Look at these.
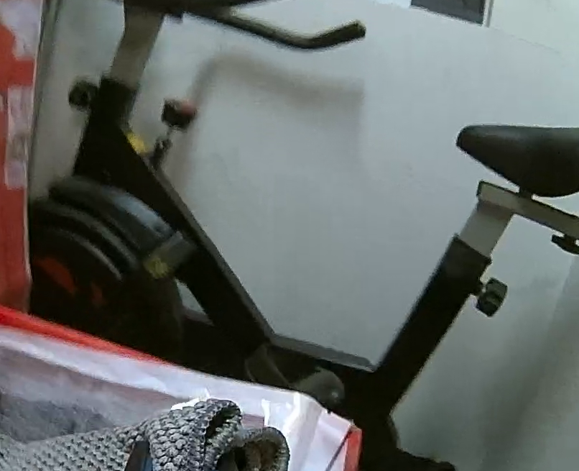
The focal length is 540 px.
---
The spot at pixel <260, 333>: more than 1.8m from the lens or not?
No
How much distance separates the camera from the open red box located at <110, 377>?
0.275m
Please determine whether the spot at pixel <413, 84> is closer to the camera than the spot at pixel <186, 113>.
No
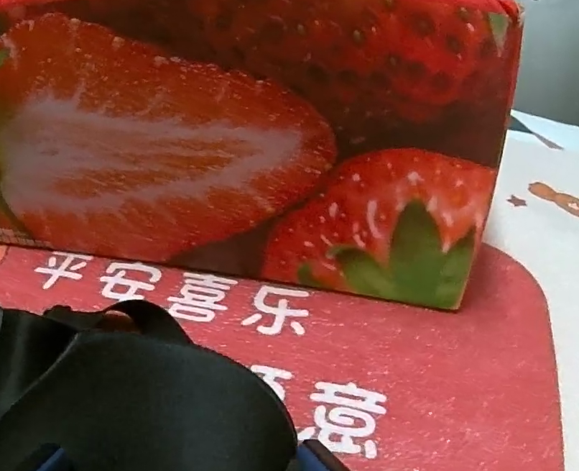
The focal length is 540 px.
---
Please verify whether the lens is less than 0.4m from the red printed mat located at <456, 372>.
Yes
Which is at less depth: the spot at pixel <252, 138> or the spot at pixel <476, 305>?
The spot at pixel <252, 138>
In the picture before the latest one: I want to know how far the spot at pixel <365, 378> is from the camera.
0.781m
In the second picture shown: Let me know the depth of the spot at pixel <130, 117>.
0.193m
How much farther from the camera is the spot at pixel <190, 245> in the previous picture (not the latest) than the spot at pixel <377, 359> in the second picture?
0.617m
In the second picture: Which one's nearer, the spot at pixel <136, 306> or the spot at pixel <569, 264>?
The spot at pixel <136, 306>
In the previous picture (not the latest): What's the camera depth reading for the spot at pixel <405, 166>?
0.970m
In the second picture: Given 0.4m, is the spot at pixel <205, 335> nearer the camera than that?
Yes
